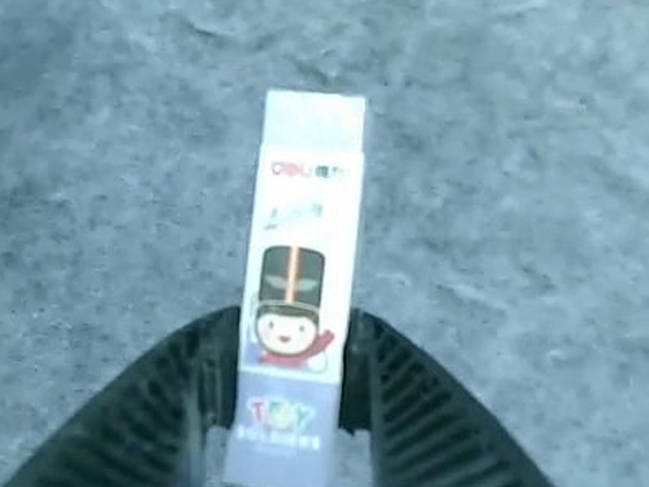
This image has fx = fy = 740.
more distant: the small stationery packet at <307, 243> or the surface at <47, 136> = The surface at <47, 136>
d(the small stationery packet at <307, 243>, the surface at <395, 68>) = 70 mm
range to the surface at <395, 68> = 173 mm
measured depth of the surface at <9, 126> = 189 mm
